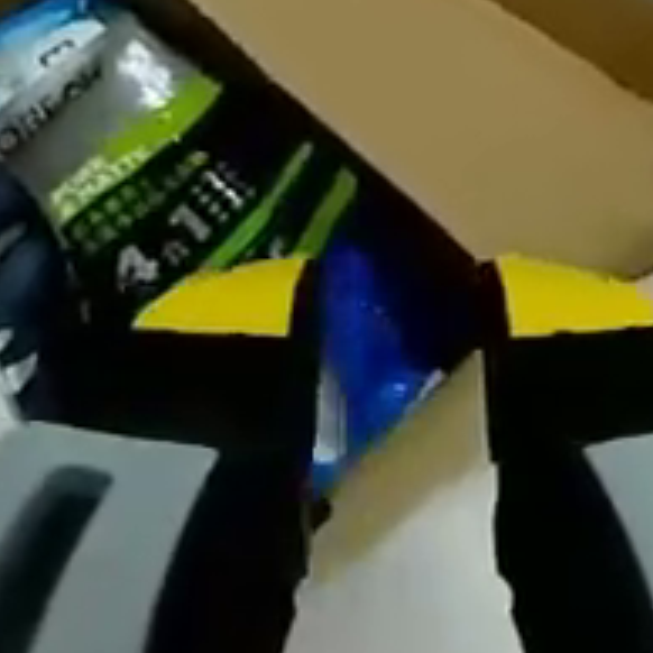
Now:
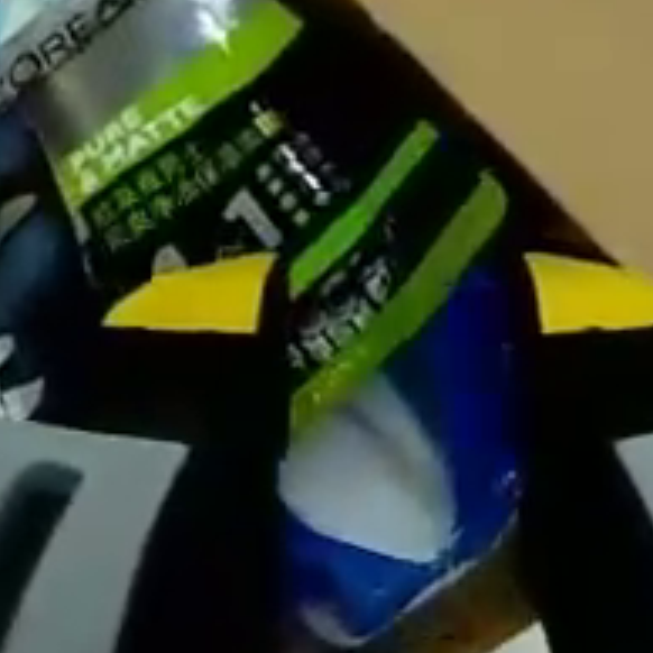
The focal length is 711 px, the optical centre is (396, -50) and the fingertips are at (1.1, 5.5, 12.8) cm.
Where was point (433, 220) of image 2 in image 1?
[309, 207]
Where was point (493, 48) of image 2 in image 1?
[355, 96]
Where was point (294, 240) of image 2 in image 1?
[219, 232]
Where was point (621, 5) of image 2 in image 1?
[465, 68]
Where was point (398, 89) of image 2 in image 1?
[293, 128]
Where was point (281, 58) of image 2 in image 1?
[206, 114]
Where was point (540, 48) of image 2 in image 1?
[392, 97]
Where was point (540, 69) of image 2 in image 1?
[390, 109]
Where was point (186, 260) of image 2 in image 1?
[147, 257]
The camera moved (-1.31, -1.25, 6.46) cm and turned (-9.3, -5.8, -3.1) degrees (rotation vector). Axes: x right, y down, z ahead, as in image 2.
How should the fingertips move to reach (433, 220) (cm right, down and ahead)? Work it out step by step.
Same point in image 1: (309, 207)
Lens distortion: significant, but it mostly cancels in the depth
Corrected for the turn = (309, 207) rotated by (9.3, 5.8, 3.1) degrees = (374, 78)
Parallax in y = 78 - 220 = -142 px
Pixels from centre = 78 - (-50) = 128 px
Depth = (focal length × move down - pixels from centre × move ahead) / parallax = (711 × (-1.25) - 128 × 6.46) / (-142) = (-888.75 - 826.88) / (-142) = -1715.63 / (-142) = 12.1 cm
Right of the camera ≈ 0.7 cm
Down from the camera ≈ 4.8 cm
From the fingertips = (right, down, depth) - fingertips = (0.7, 4.8, 12.1) - (1.1, 5.5, 12.8) = (-0.4, -0.7, -0.7) cm
Between the fingers? yes
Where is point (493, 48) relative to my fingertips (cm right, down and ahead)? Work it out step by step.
Same point in image 1: (355, 96)
Lens distortion: small
Corrected for the turn = (355, 96) rotated by (9.3, 5.8, 3.1) degrees = (423, -22)
Parallax in x = 423 - 493 = -70 px
Pixels from centre = 423 - 396 = 27 px
Depth = (focal length × move right - pixels from centre × move ahead) / parallax = (711 × (-1.31) - 27 × 6.46) / (-70) = (-931.41 - 174.42) / (-70) = -1105.83 / (-70) = 15.8 cm
Right of the camera = (x - centre x) × depth / focal length = (493 - 396) × 15.8 / 711 = 2.2 cm
Down from the camera = (y - centre y) × depth / focal length = (48 - (-50)) × 15.8 / 711 = 2.2 cm
From the fingertips = (right, down, depth) - fingertips = (2.2, 2.2, 15.8) - (1.1, 5.5, 12.8) = (1.1, -3.3, 3.0) cm
Between the fingers? no
